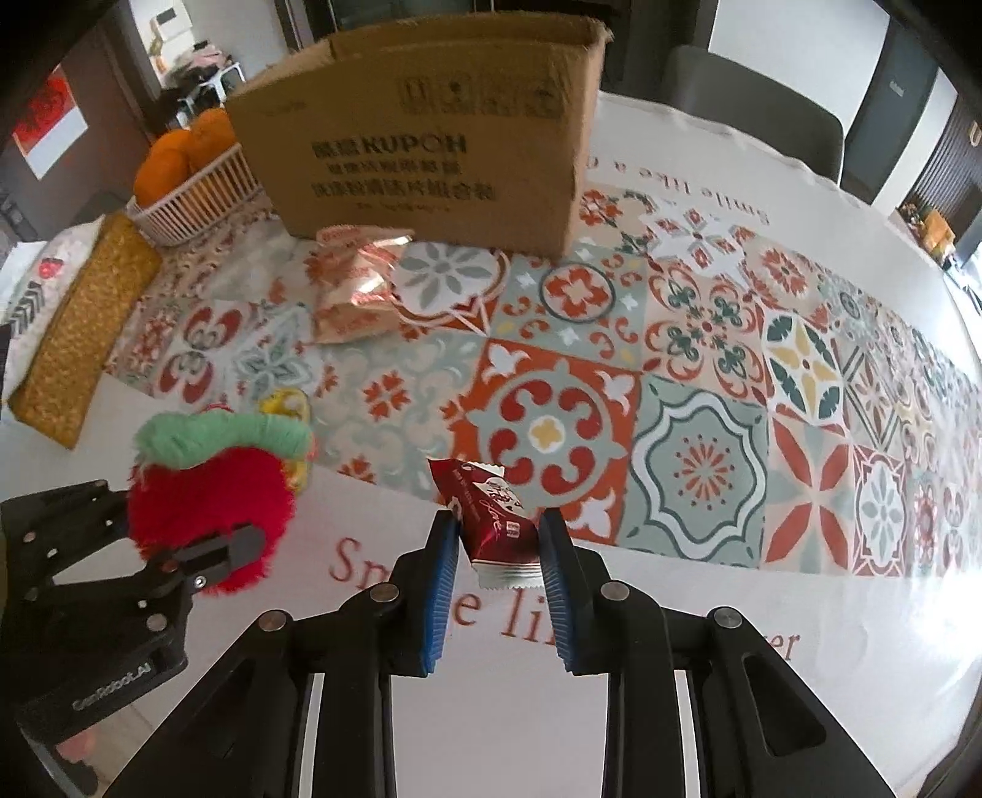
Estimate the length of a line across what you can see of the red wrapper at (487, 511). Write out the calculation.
Physical size ≈ 4.8 cm
Edges: (466, 462), (521, 586)
Apparent size = √((521 - 466)² + (586 - 462)²) = 136 px
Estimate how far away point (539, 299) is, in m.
0.227
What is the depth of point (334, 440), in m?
0.198
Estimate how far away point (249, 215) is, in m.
0.291
